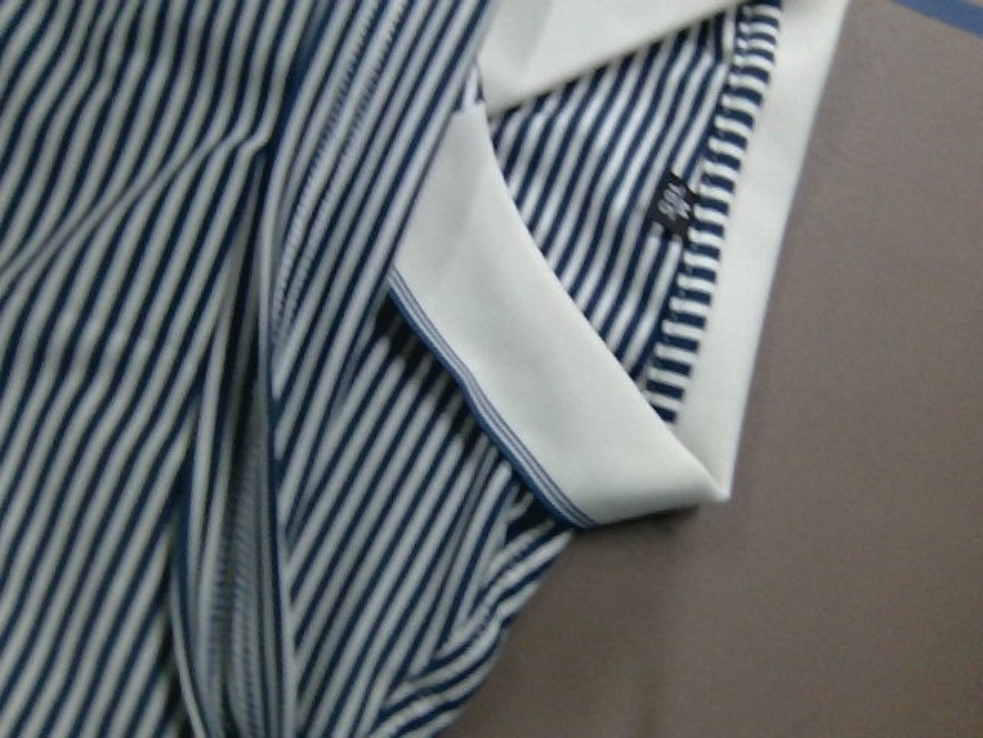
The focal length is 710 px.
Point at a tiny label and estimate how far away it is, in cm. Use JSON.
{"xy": [670, 208], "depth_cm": 20.1}
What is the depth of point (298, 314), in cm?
18.2
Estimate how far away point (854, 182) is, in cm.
21.5
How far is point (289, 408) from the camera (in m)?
0.18
